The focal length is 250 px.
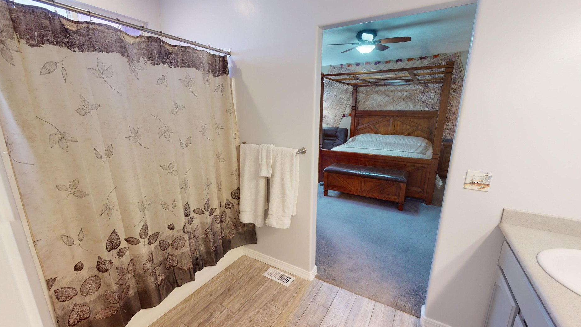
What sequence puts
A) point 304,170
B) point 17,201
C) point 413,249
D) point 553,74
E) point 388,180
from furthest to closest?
point 388,180
point 413,249
point 304,170
point 553,74
point 17,201

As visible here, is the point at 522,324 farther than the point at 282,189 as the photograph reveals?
No

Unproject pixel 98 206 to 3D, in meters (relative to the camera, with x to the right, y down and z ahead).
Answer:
(-0.96, 0.21, 1.21)

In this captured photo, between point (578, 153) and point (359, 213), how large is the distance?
236cm

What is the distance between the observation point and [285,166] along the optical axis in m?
1.80

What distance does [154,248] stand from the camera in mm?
1507

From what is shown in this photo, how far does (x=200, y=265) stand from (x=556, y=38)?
2354 mm

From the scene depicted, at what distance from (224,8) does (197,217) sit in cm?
154

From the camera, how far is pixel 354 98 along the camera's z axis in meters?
5.11

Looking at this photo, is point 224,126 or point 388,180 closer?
point 224,126

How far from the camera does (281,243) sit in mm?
2115

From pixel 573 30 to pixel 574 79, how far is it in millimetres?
201

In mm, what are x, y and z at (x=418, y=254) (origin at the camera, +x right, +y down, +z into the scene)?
(1266, 906, 2435)

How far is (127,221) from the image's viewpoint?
1355mm

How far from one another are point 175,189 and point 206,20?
134 cm

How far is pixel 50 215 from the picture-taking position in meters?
1.06

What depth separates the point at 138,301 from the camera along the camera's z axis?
145 centimetres

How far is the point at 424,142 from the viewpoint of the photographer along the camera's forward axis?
4343 mm

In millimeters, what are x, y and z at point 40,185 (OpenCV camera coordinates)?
(-1052, 94, 1022)

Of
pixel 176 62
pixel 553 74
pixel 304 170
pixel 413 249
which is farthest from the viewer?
pixel 413 249

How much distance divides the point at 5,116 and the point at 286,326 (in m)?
1.77

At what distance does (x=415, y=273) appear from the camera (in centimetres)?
215

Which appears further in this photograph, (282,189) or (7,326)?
(282,189)
